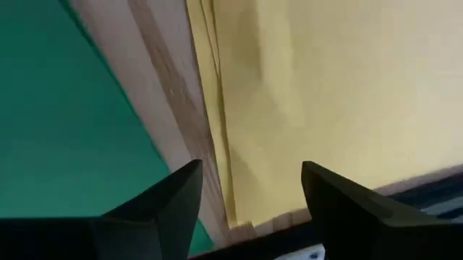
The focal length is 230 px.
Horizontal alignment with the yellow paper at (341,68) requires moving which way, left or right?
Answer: right
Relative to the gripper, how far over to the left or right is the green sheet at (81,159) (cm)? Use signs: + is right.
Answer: -9.2
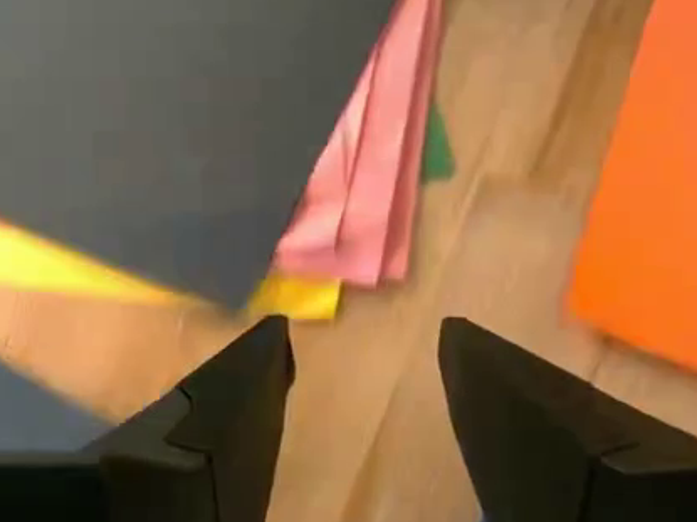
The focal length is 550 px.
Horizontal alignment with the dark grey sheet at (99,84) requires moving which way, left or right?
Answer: left
